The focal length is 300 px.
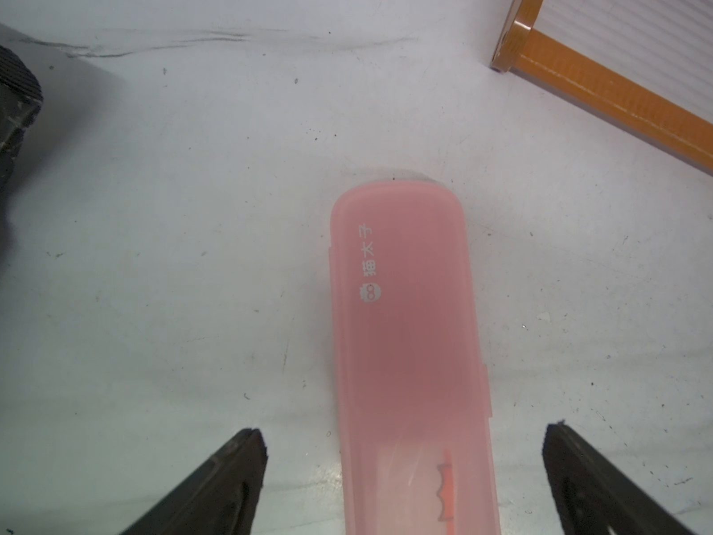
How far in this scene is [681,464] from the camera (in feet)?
0.510

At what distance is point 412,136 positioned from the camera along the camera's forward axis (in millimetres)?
179

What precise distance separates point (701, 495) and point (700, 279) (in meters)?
0.124

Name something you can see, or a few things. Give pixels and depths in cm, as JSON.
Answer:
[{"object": "table", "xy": [138, 232], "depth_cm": 17.1}, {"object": "desk", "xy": [184, 277], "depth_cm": 16.8}, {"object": "pink pencil case", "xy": [406, 347], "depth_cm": 15.5}]

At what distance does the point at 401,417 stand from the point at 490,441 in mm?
54

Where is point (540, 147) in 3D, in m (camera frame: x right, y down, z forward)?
(0.118, -0.071, 0.178)

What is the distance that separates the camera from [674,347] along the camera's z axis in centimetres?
16.3

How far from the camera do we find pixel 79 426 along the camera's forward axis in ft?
0.524

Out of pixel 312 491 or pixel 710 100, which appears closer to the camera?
pixel 312 491

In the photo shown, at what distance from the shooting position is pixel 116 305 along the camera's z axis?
0.167m

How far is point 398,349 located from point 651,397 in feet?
0.526

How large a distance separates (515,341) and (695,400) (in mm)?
124

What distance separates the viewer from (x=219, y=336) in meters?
0.164

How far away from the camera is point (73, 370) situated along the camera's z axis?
16.3 cm

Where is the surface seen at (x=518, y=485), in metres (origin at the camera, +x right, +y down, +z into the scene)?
(0.090, 0.113, 0.155)

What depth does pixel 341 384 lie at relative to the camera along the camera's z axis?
15.8 centimetres

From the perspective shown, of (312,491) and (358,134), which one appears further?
(358,134)
